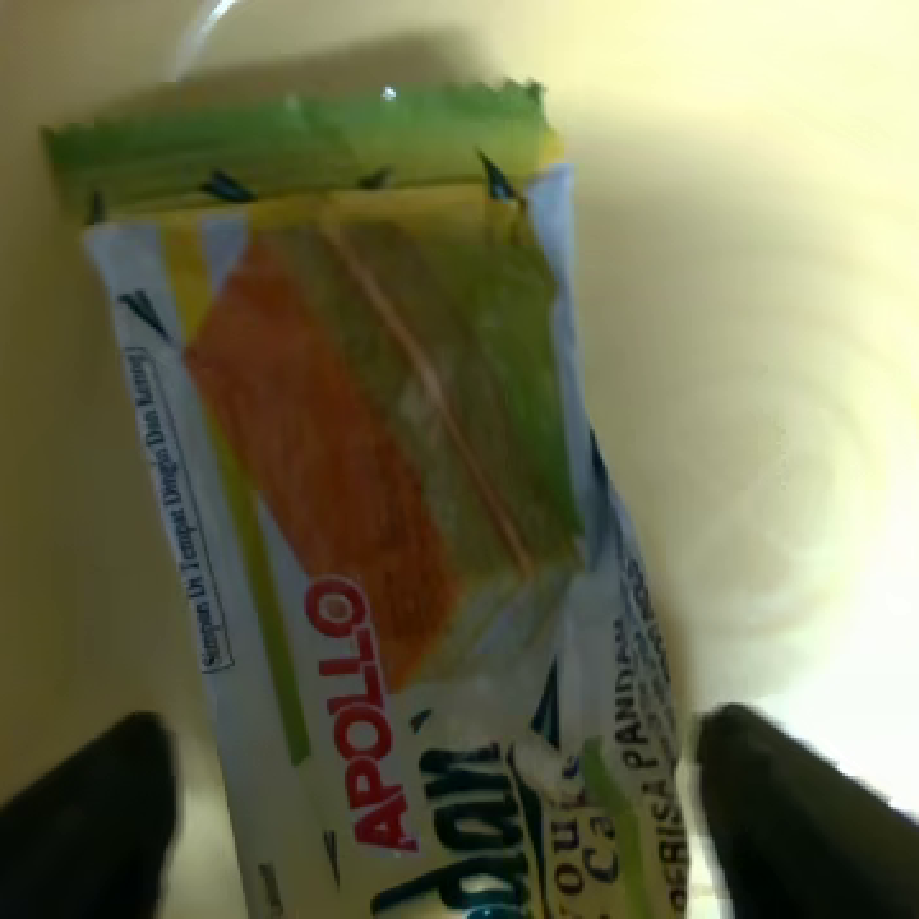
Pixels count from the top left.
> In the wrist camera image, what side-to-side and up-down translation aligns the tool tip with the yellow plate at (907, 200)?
2.2 inches right and 2.3 inches up to line up with the yellow plate.
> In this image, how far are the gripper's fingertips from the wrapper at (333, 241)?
Estimated at 2.3 inches.
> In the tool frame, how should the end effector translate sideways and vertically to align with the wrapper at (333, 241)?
To line the gripper up with the wrapper at (333, 241) in its own frame, it should move 0.3 inches left and 2.2 inches up.
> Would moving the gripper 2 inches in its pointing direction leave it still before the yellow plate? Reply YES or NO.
NO.
